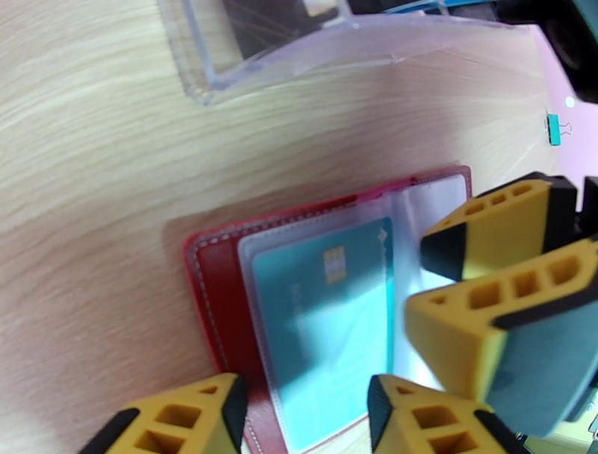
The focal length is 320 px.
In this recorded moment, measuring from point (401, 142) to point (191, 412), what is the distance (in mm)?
127

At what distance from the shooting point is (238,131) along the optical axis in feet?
0.284

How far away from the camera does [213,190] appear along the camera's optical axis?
0.085 m

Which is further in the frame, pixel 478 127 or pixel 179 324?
pixel 478 127

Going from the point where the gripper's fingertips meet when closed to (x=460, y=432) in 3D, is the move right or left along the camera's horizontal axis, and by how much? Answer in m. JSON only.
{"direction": "right", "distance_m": 0.035}

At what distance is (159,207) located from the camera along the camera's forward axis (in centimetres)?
7.6

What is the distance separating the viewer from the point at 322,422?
111 mm

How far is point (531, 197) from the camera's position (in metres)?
0.095

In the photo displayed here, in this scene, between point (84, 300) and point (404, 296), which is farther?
point (404, 296)

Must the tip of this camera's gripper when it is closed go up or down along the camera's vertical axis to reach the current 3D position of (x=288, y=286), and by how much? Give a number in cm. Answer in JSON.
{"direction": "up", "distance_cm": 3.2}

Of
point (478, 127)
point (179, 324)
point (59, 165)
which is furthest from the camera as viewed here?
point (478, 127)

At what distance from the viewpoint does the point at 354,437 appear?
136mm

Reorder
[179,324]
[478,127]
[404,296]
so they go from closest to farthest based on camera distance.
1. [179,324]
2. [404,296]
3. [478,127]

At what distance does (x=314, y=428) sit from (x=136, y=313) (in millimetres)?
84

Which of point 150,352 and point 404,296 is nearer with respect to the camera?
point 150,352

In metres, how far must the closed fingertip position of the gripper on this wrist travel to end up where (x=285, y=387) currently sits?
0.013

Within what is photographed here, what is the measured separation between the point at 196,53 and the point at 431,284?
133 mm

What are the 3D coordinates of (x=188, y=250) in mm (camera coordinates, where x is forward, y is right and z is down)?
(80, -30, 5)

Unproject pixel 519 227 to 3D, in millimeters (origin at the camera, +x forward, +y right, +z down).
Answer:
(102, 87, -2)

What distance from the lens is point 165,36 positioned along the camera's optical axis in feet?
0.225

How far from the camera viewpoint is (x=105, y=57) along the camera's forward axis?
2.37 inches

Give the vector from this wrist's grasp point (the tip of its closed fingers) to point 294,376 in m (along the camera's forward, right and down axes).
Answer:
(0.010, -0.004, 0.001)

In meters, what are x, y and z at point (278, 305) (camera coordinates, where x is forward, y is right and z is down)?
(0.094, -0.007, 0.022)

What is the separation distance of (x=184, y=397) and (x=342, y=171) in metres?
0.089

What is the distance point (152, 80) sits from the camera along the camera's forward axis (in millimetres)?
70

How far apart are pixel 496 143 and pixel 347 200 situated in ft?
0.564
